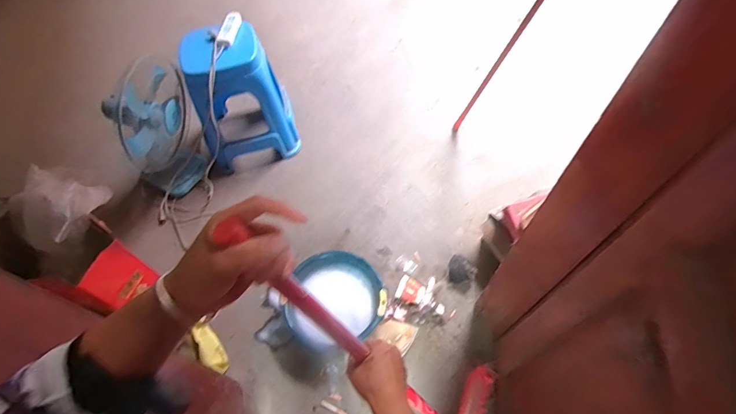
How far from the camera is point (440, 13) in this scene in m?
2.26

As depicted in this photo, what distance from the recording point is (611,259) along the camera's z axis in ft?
1.92

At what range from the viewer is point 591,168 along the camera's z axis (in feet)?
2.06

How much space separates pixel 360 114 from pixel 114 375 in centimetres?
157.7

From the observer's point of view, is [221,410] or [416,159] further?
[416,159]

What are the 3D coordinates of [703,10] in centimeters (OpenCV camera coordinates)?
(36.0, -21.1, 41.0)

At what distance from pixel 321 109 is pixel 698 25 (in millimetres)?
1508

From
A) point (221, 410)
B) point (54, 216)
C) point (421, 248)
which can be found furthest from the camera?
point (421, 248)

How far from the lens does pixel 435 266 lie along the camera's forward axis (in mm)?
1365

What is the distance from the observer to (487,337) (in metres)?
1.23

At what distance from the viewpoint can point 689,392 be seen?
419 millimetres

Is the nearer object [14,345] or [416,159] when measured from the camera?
[14,345]

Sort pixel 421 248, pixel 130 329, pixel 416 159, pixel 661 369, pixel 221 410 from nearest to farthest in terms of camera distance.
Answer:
pixel 130 329 → pixel 661 369 → pixel 221 410 → pixel 421 248 → pixel 416 159

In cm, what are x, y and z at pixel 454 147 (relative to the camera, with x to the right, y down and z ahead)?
(37.9, -26.4, 166.9)

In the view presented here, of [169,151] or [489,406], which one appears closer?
[489,406]

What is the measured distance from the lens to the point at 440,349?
1.22 meters

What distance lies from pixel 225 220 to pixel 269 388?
103.3 cm

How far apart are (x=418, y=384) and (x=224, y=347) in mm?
632

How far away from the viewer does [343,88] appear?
1.85 meters

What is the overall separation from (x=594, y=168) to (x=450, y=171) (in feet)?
3.24

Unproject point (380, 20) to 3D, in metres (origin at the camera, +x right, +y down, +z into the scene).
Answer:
(0.074, -1.053, 2.140)

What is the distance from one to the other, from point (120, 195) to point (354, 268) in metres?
1.03

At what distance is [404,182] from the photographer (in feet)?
5.18
